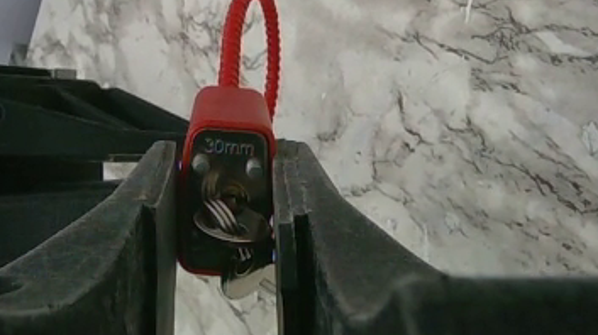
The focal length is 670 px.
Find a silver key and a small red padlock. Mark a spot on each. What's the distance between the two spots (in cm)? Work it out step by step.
Silver key: at (239, 219), depth ≈ 13.4 cm
Small red padlock: at (226, 139), depth ≈ 13.5 cm
Offset across the image ≈ 1.6 cm
Depth offset = 13.5 - 13.4 = 0.1 cm
Total distance = √(offset across the image² + depth offset²) = √(1.6² + 0.1²) = 1.6 cm
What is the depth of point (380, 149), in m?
0.310
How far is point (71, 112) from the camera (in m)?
0.217
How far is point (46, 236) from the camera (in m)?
0.177
